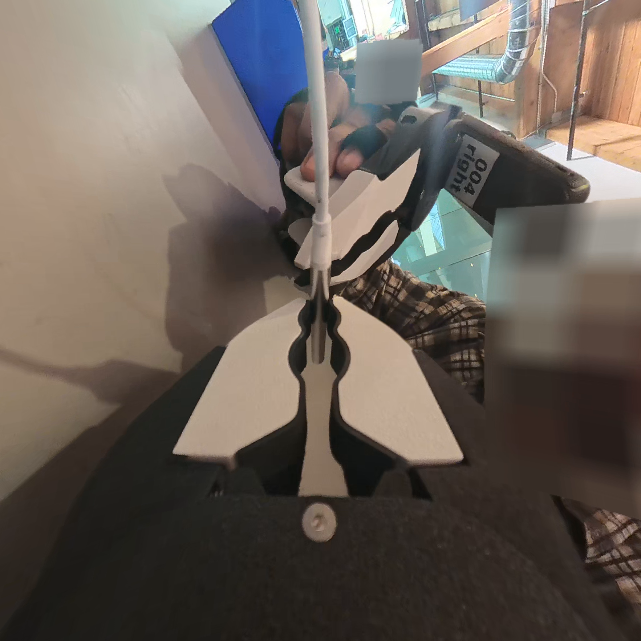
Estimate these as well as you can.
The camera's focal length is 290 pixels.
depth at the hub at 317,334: 13.9 cm
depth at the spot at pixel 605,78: 289.2 cm
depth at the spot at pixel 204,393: 7.7 cm
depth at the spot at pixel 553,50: 305.0 cm
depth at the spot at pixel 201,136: 24.5 cm
